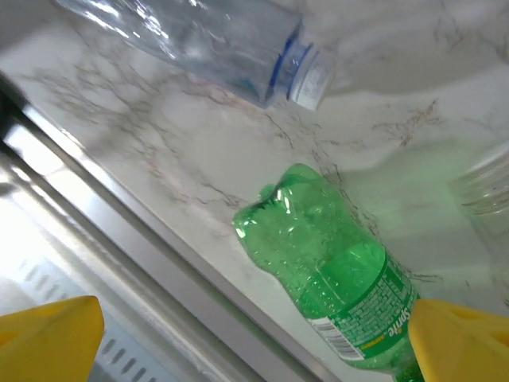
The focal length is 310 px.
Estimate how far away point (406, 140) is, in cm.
19.9
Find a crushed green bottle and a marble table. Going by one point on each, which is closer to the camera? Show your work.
Crushed green bottle: pixel (334, 270), depth ≈ 16.0 cm
Marble table: pixel (199, 151), depth ≈ 22.4 cm
Comparison: 16.0 < 22.4
Answer: crushed green bottle
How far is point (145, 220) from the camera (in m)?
0.235
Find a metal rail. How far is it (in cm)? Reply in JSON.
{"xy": [103, 215], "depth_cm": 24.1}
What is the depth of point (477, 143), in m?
0.192
